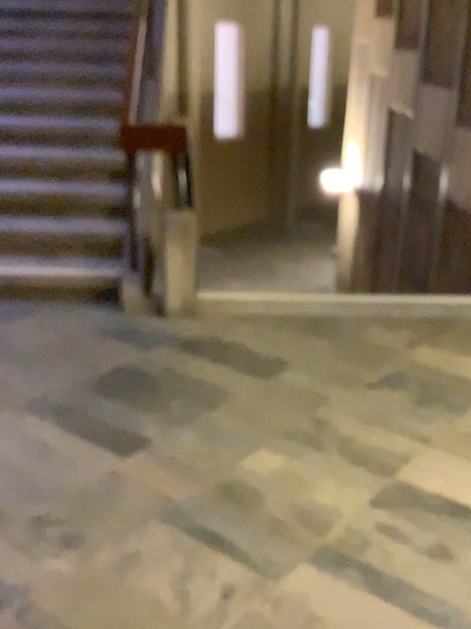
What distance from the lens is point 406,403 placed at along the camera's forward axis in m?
2.97

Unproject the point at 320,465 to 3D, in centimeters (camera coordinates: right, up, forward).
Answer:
(29, -51, 252)

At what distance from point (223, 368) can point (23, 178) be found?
218 centimetres

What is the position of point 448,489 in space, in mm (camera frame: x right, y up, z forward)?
(687, -566, 2393)

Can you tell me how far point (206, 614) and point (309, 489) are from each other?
0.65 m

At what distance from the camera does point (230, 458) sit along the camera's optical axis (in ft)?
8.39

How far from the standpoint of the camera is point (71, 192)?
15.1 feet

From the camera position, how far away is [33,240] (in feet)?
14.2

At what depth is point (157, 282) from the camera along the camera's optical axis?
380cm

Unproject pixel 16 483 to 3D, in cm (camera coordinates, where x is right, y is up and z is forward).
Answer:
(-69, -53, 239)

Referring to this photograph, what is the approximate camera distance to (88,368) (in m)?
3.24

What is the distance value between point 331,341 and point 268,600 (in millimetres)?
1851

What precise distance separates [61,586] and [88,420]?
0.92m

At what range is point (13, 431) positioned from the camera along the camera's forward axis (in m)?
2.71

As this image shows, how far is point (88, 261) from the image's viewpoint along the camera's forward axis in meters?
4.26

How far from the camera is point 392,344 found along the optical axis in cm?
357

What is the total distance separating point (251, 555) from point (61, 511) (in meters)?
0.60
